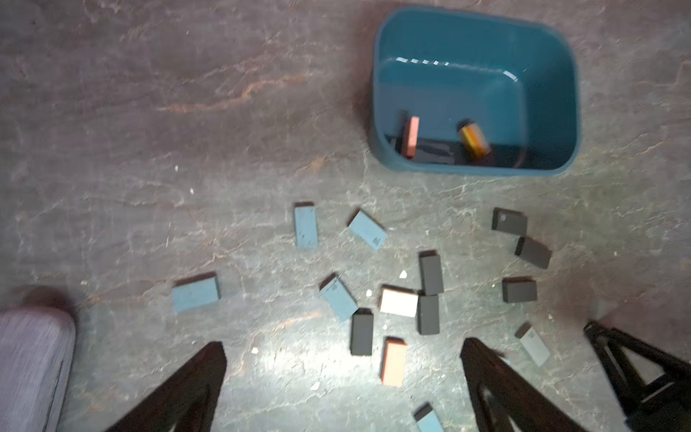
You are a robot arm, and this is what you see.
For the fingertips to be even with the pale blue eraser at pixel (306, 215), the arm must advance 189 mm.
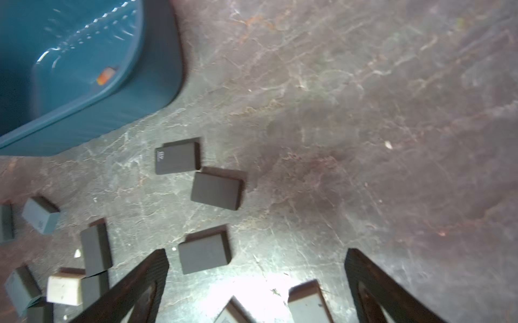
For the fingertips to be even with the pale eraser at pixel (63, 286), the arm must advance 50 mm.
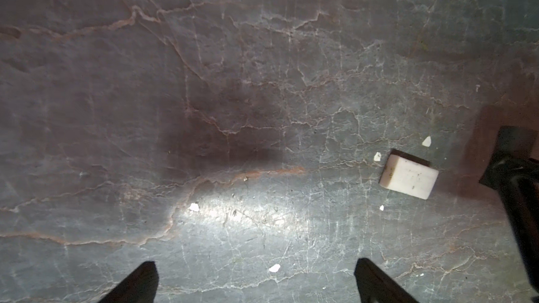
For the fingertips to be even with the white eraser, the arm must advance 72 mm.
